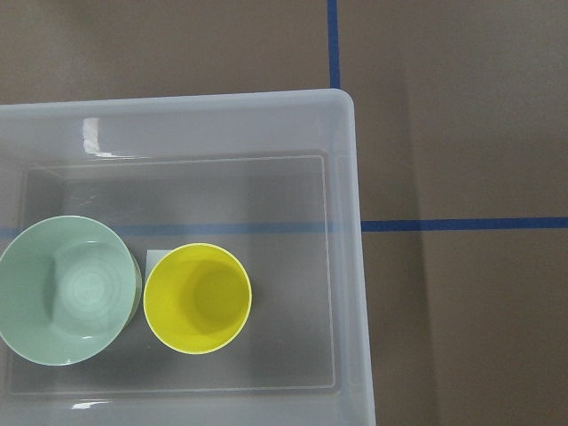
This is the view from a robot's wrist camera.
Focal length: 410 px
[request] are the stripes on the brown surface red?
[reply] No, the stripes on the brown surface are blue.
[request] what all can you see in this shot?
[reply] A clear plastic bin holding two round open containers, on a brown surface with blue lines.
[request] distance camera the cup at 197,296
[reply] That's 14.5 inches.
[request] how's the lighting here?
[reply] Dim but clear enough
